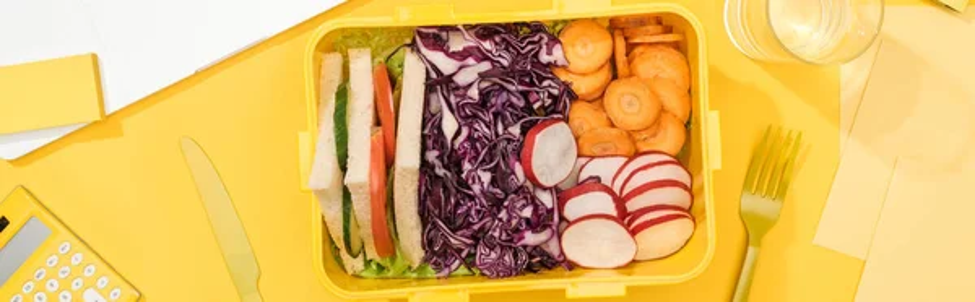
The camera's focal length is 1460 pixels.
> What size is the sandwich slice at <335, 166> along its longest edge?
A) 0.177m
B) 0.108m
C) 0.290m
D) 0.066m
B
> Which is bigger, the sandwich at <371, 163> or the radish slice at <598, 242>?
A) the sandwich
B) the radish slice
A
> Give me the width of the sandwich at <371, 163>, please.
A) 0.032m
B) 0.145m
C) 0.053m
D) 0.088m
C
